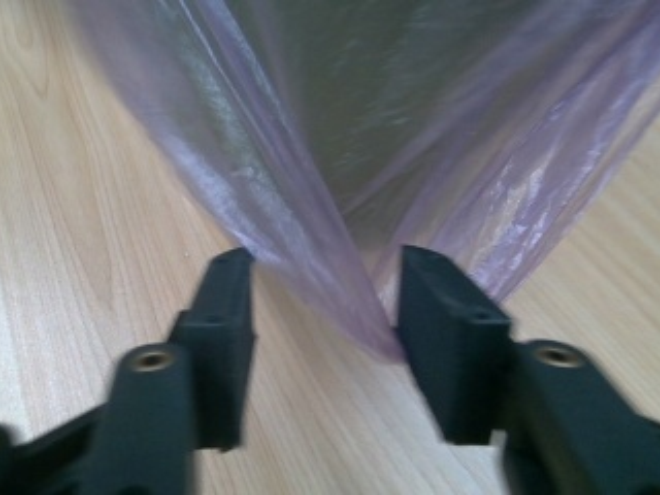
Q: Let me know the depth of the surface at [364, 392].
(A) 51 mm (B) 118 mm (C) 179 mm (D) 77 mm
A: C
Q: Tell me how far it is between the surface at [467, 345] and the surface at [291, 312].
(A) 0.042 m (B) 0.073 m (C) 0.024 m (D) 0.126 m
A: D
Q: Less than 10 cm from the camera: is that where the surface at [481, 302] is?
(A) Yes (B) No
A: A
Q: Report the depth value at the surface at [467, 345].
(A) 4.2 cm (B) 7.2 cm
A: B
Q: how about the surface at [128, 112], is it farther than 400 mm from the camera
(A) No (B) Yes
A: A
